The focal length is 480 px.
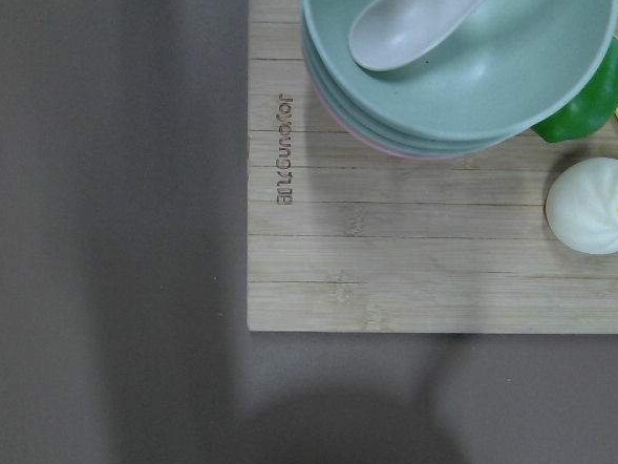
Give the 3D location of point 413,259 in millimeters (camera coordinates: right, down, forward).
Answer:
(69, 18, 320)

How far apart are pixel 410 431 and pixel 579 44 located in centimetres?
26.0

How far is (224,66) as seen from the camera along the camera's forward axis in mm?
322

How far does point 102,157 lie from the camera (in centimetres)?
32.5

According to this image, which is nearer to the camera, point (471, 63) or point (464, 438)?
point (471, 63)

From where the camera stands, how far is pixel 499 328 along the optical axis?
32.5 centimetres

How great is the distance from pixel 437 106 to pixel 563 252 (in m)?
0.149

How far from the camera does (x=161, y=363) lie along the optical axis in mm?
335

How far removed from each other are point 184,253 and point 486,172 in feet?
0.682

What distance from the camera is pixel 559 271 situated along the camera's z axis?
0.322 m

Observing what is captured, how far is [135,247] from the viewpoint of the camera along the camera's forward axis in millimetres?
329

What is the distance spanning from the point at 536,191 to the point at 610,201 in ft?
0.142

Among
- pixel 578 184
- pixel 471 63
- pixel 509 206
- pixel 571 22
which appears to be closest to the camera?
pixel 571 22

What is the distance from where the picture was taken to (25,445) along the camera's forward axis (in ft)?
1.108

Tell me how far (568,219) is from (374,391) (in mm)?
168

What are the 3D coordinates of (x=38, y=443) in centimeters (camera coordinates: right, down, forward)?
(-19.0, 14.8, 33.8)

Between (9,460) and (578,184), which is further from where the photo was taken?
(9,460)

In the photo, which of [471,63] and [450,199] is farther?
[450,199]

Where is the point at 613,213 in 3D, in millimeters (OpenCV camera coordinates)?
(179, -11, 287)

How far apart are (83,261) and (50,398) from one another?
0.325 ft

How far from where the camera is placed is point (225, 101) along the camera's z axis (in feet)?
1.060

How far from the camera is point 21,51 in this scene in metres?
0.320

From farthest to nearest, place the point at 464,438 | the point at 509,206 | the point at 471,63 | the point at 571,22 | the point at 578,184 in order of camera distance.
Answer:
the point at 464,438
the point at 509,206
the point at 578,184
the point at 471,63
the point at 571,22
